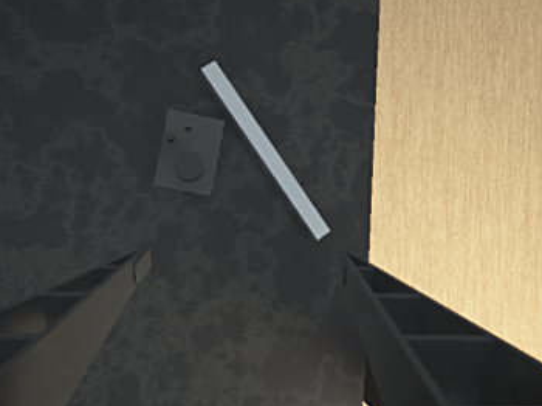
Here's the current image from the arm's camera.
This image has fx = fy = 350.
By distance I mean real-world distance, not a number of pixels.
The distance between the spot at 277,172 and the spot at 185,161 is 0.105 meters.
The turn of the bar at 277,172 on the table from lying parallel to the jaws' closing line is 55°.
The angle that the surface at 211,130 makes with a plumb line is 90°.
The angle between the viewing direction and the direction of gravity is 11°.
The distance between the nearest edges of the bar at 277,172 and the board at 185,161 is 0.008 meters.
